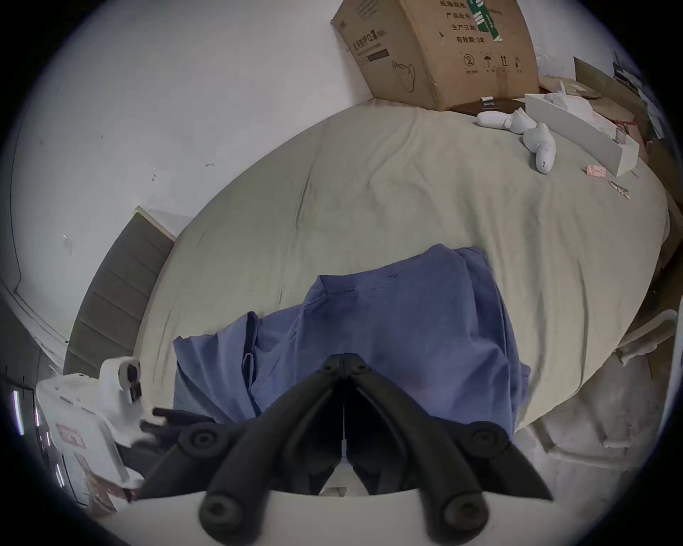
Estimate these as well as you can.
1. closer one? the point at x=247, y=262 / the point at x=452, y=268
the point at x=452, y=268
2. Tell me which of the point at x=469, y=265 and the point at x=485, y=236 is more distant from the lens.
the point at x=485, y=236
3. Which one is more distant from the lens: the point at x=200, y=257 or the point at x=425, y=194?
the point at x=200, y=257
4. Tell me the distance between the camera and the point at x=279, y=132. I need it in metres. A rough figure will do.
0.84m
5. distance from the point at x=200, y=257 to the point at x=425, y=194? I need it in metres. A rough figure will do.
0.61m
